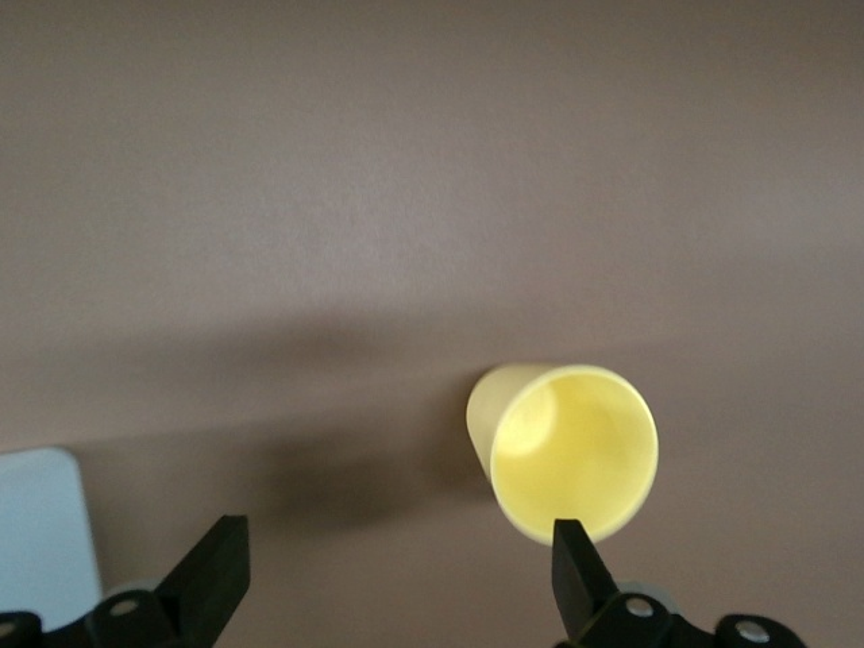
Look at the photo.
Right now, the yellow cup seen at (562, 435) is 6.0 inches from the gripper tips.
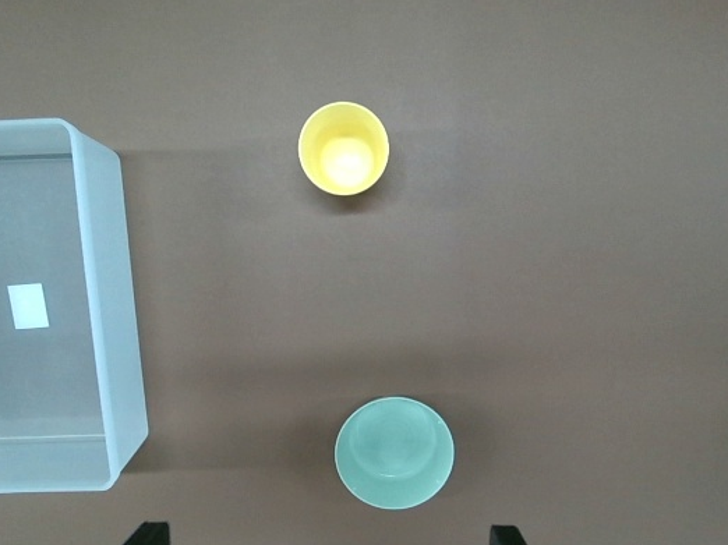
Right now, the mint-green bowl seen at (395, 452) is 17.2 inches from the gripper tips.
